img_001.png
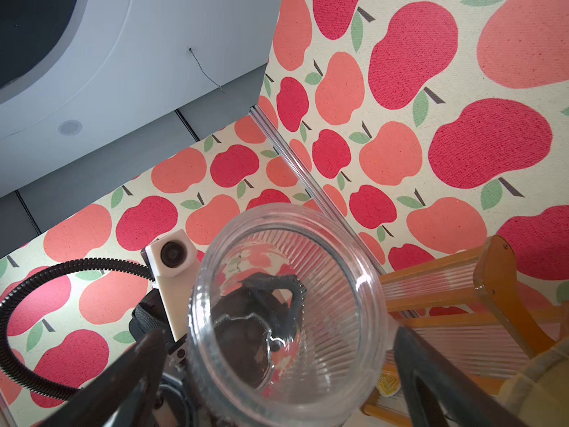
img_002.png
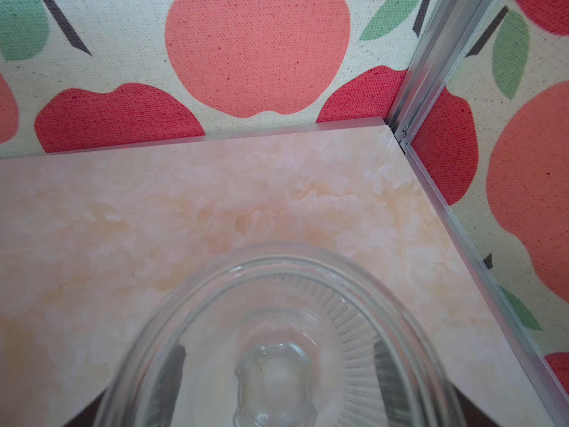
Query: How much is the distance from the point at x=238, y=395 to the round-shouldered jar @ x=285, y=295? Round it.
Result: ~7 centimetres
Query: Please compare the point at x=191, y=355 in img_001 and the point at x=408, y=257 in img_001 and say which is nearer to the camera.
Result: The point at x=191, y=355 in img_001 is in front.
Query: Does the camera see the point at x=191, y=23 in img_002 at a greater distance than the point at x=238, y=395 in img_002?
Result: Yep
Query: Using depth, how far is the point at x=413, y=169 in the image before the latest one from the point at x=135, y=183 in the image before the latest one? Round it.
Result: Roughly 83 centimetres.
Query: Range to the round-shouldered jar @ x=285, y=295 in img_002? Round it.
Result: It's about 19 centimetres away.
